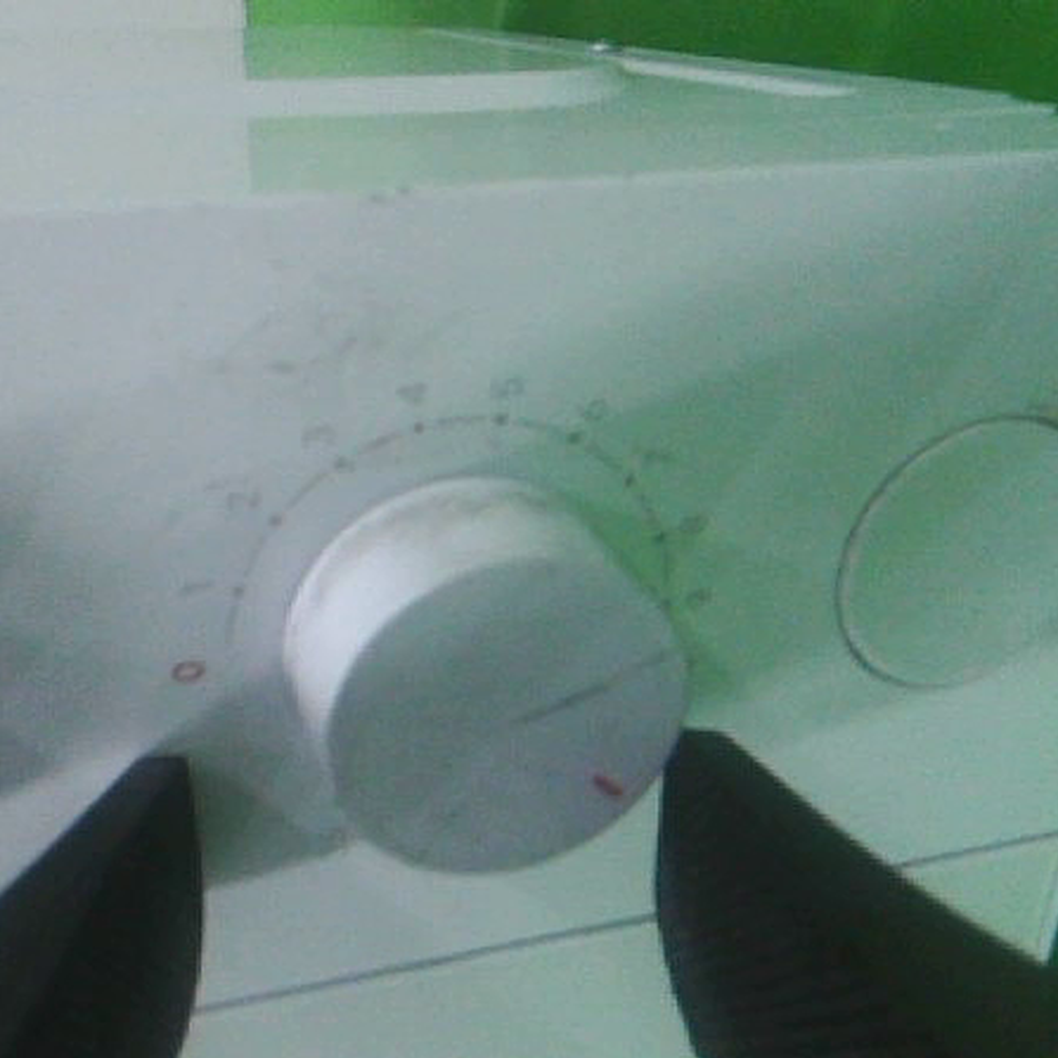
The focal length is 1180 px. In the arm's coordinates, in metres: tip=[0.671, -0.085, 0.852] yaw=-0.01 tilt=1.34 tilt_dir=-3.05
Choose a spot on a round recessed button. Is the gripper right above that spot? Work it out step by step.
Round recessed button: at (976, 552)
Where the gripper would land: (400, 833)
Error right in the image ≈ -0.009 m, ignoring height (the point only appears right of the landing spot because of the viewpoint)
Error up in the image ≈ 0.020 m
Image right, in the arm's axes = (cos(yaw), sin(yaw)) = (cos(-0.01), sin(-0.01)) = (1.000, -0.010)
Image up, in the arm's axes = (-sin(yaw), cos(yaw)) = (0.010, 1.000)
Move = error right * image right + error up * image up = -0.009 * (1.000, -0.010) + 0.020 * (0.010, 1.000) = (-0.009, 0.020) m
New position = tip + move = (0.671, -0.085) + (-0.009, 0.020) = (0.662, -0.065) m
Distance to move = sqrt((-0.009)^2 + 0.020^2) = 0.022 m
Lined up (within 0.02 m)? 0.022 >= 0.02, so no
